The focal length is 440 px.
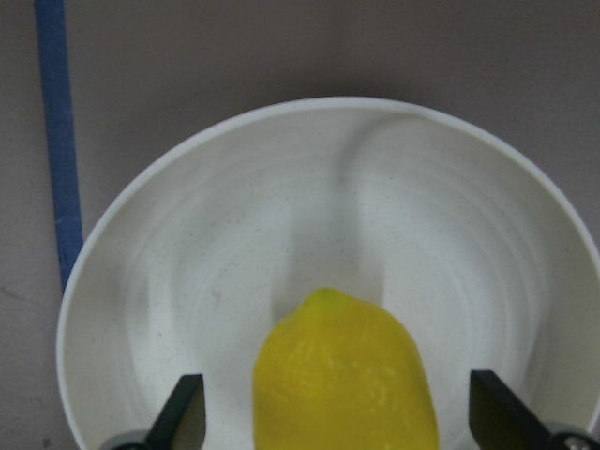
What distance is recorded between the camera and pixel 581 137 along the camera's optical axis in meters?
0.16

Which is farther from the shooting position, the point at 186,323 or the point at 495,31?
the point at 186,323

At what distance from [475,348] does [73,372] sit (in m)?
0.15

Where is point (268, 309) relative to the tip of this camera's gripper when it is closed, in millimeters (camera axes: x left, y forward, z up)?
(25, 13, 24)

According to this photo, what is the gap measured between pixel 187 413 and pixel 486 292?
0.12 metres

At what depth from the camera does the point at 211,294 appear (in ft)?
0.56

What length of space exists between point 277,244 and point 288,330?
3.7 centimetres

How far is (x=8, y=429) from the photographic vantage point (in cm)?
19.3

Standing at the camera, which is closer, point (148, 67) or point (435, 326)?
point (148, 67)

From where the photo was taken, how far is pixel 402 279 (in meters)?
0.17

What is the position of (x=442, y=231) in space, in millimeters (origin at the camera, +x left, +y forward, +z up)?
(-53, 165, -2)

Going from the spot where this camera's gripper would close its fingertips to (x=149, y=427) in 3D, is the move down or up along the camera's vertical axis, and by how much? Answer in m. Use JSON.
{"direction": "down", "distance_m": 0.025}

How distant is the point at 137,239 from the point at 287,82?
0.08 meters

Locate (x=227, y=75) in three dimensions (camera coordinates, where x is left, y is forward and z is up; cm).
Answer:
(2.6, 15.4, 5.3)

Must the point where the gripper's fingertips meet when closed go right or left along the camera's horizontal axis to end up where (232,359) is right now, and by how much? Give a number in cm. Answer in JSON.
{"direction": "left", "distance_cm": 4.0}

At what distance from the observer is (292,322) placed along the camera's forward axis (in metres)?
0.14

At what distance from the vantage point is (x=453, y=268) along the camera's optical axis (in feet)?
0.56

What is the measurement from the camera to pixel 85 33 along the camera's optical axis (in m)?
0.15

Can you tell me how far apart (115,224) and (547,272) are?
0.15m

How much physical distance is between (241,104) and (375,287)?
86 mm

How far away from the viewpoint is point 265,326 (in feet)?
0.57

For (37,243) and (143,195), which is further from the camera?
(37,243)

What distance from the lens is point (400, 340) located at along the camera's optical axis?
0.14 meters

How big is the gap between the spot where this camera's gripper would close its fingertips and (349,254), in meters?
0.05

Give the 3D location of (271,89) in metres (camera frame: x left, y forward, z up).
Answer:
(0.011, 0.156, 0.048)
